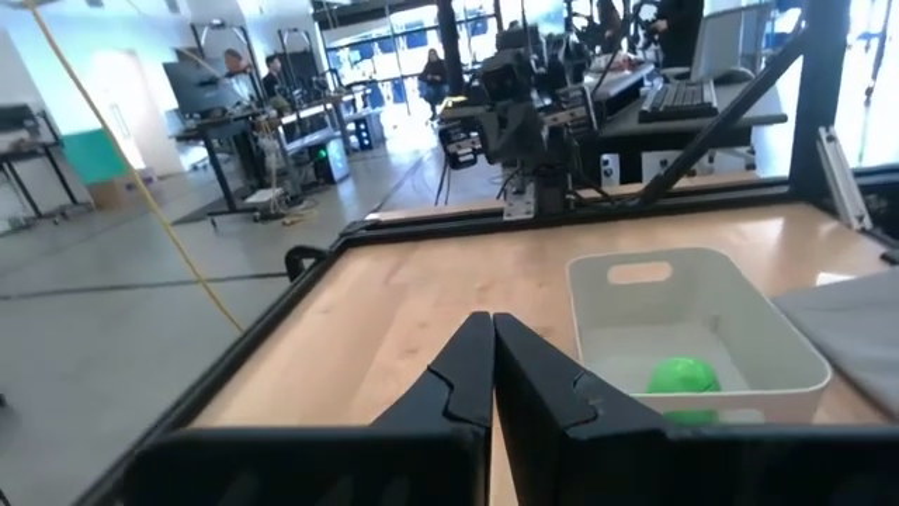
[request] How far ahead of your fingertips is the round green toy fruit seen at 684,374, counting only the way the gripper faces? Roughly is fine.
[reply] 0.17 meters
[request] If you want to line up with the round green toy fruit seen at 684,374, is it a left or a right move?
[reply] right
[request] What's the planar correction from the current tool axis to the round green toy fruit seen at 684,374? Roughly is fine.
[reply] right by 0.15 meters, down by 0.13 meters
